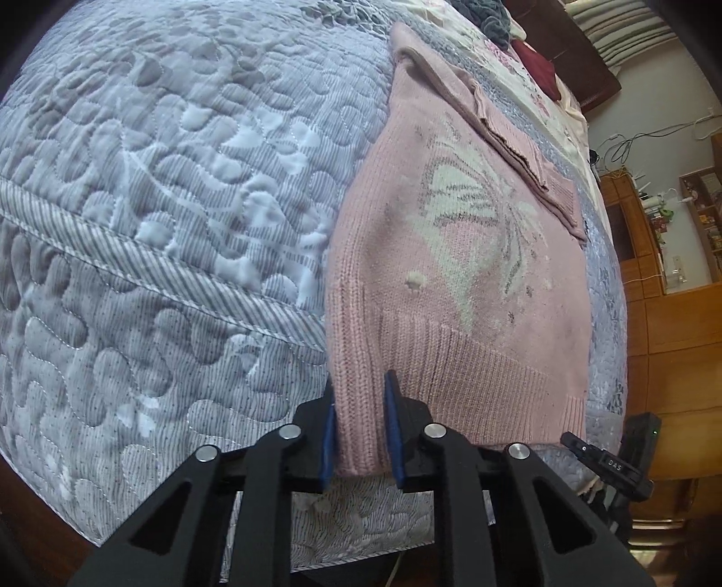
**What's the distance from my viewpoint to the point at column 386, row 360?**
131 mm.

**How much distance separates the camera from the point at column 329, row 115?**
150 mm.

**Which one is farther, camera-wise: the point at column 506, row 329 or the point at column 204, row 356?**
The point at column 506, row 329.

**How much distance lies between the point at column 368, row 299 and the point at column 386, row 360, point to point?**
31 mm.

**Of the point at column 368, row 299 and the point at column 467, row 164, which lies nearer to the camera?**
The point at column 368, row 299.

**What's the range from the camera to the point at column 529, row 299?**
247 mm.

